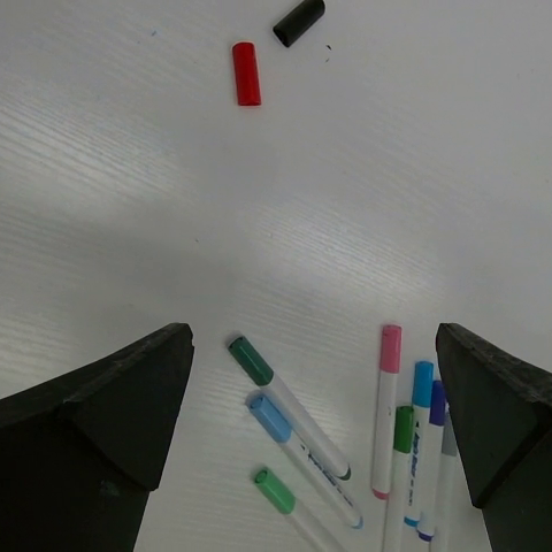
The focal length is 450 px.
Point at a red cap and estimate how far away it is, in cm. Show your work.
Location: (390, 332)
Edges: (389, 371), (392, 325)
Span in the image = sqrt((392 - 389)^2 + (371 - 325)^2) = 46 px
Real span: about 3.1 cm
Depth = focal length * real span / span in the image = 450 * 3.1 / 46 = 30.3 cm
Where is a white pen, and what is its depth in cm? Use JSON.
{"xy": [262, 408], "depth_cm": 26.5}
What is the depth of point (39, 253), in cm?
21.7
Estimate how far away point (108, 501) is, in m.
0.096
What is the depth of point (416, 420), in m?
0.313
